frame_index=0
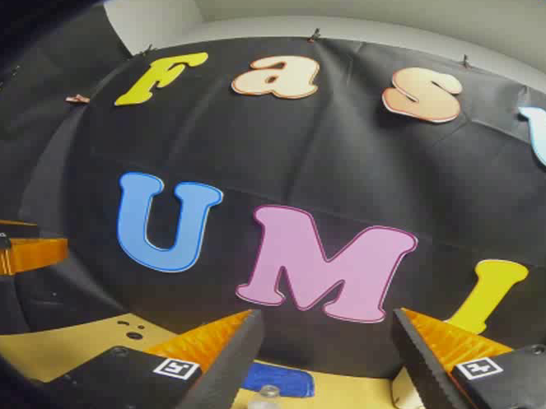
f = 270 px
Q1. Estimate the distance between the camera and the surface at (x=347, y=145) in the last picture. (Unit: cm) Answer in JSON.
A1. {"answer_cm": 64.0}

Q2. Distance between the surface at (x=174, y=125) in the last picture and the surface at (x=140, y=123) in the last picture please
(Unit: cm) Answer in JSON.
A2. {"answer_cm": 14.3}

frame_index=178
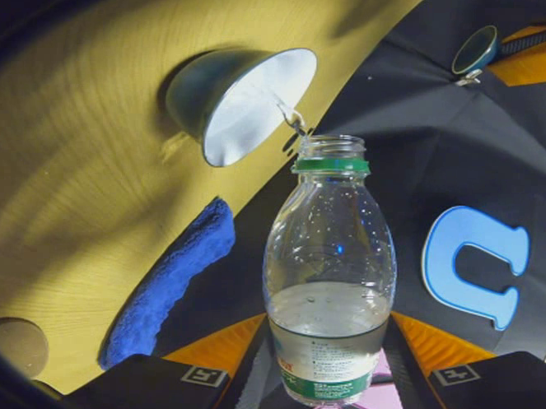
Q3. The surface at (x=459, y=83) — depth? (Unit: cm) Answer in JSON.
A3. {"answer_cm": 62.4}

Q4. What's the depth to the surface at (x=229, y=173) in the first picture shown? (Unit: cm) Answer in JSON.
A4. {"answer_cm": 71.1}

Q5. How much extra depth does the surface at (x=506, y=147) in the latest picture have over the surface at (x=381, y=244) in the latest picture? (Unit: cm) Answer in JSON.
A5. {"answer_cm": 45.1}

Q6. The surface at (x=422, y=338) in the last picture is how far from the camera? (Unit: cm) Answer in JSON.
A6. {"answer_cm": 9.2}

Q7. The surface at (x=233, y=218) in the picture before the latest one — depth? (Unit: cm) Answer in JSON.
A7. {"answer_cm": 69.7}

